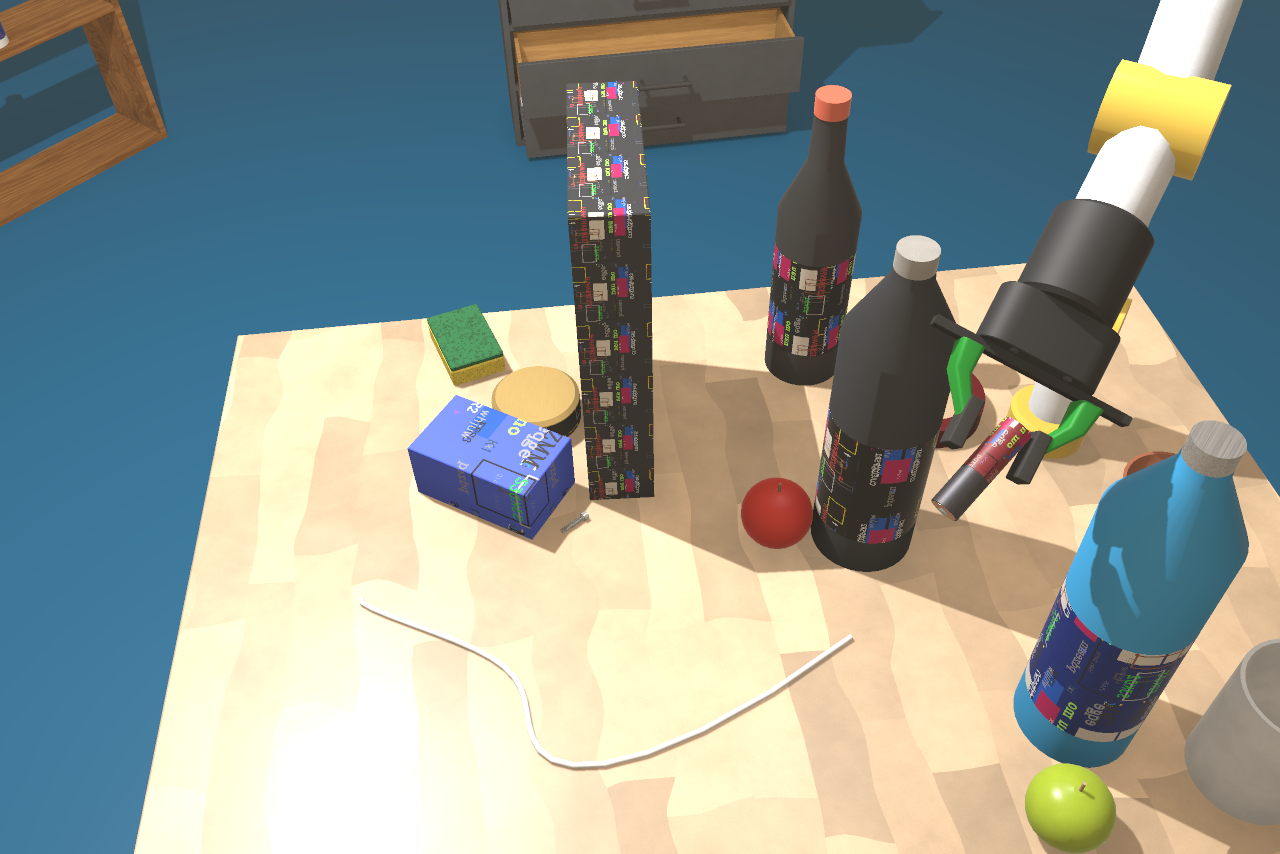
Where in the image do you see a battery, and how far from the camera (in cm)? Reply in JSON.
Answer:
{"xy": [981, 468], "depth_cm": 61.4}

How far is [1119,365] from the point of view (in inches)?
43.86

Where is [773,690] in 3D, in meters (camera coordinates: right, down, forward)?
(0.105, 0.207, 0.858)

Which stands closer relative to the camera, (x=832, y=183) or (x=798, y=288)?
(x=832, y=183)

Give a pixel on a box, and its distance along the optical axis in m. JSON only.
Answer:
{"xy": [493, 465], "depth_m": 0.952}

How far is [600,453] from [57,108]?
2.375m

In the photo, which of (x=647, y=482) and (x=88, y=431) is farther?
(x=88, y=431)

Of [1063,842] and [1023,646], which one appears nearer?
[1063,842]

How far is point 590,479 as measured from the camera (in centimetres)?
98.0

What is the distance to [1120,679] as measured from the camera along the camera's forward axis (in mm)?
727

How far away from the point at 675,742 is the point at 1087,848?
294mm

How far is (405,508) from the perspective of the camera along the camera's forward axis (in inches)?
39.34

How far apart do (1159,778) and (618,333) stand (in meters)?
0.523

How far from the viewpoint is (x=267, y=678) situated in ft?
2.883

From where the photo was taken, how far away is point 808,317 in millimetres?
1037

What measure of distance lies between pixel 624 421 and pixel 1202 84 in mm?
493

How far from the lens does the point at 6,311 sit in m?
2.155

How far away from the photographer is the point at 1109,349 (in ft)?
2.018

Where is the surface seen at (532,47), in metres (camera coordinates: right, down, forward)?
(-0.237, -0.838, 2.413)
